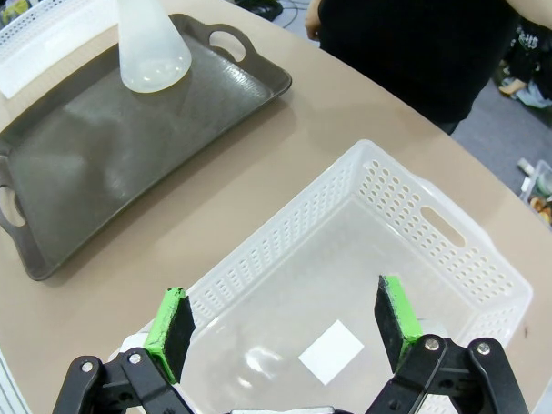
- Compute the depth of the spot at pixel (138, 290) in camera coordinates. Report lengths in centimetres.
= 30.4
- Give the depth of the spot at pixel (278, 364) relative to the camera. Report lengths in centimetres.
= 27.4
- I want to know how far the white label at (331, 351) is from the camera. Report lengths in centimetres.
= 27.8
- Quick one: depth of the spot at pixel (525, 123)? Report lengths in centimetres.
= 162.7
- For this image, determine the depth of the spot at pixel (367, 96). Report lengths in centimetres.
= 41.7
